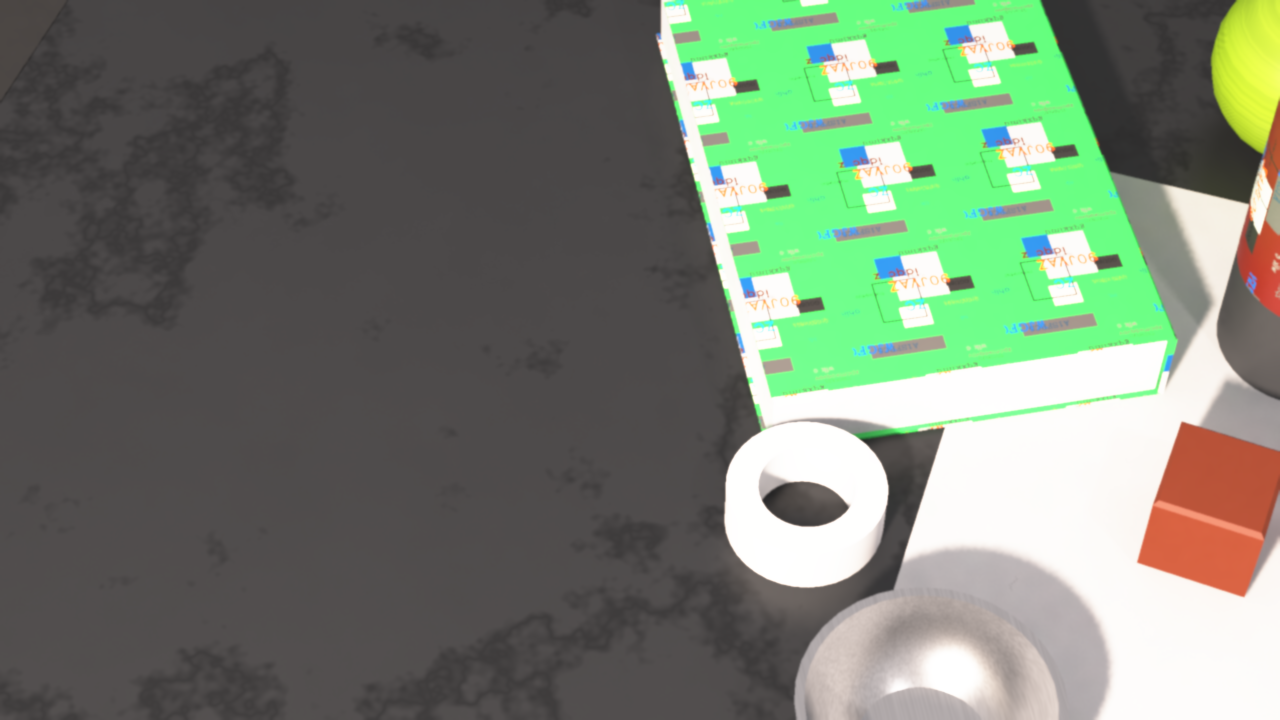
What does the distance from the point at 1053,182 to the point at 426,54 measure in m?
0.248

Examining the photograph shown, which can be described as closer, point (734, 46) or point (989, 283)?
point (989, 283)

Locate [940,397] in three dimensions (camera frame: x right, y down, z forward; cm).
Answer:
(10.1, 1.3, 84.9)

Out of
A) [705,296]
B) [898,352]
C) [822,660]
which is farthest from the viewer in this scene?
[705,296]

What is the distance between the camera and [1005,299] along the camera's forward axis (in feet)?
2.802

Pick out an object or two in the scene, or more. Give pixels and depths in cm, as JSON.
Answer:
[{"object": "block", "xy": [1212, 509], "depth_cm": 79.5}]

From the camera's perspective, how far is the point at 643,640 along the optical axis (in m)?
0.808

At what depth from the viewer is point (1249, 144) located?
922 mm

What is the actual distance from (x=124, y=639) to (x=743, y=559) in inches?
7.90

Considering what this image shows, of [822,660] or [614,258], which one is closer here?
[822,660]

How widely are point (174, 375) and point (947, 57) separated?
0.301m

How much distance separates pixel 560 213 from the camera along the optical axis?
3.018 ft

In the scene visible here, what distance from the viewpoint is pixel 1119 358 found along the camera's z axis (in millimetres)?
850

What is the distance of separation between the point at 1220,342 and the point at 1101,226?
0.058 metres

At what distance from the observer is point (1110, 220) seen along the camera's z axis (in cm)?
87.6

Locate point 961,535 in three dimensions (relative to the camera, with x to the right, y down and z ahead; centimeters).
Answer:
(10.6, 5.8, 83.2)

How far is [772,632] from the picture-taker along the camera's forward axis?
0.810 m

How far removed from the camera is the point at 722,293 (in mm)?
897
